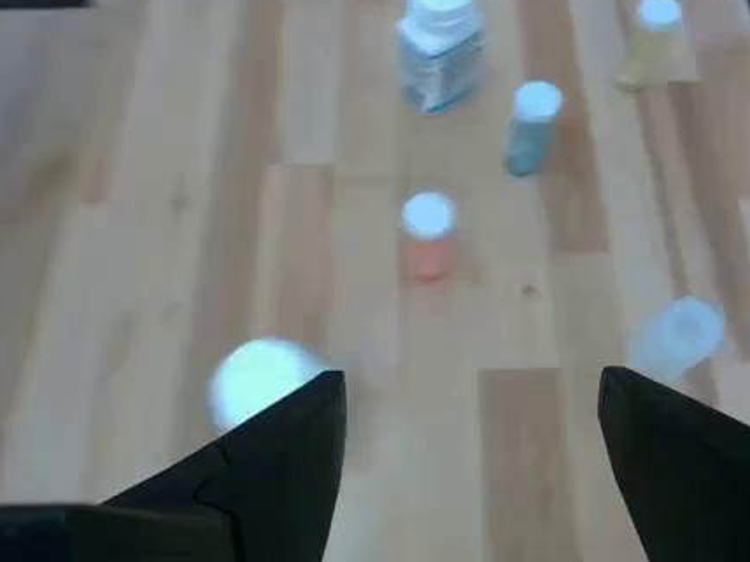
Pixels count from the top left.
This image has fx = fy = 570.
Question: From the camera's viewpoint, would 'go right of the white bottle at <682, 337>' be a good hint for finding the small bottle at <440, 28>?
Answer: No

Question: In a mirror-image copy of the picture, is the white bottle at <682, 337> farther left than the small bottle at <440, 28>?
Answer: Yes

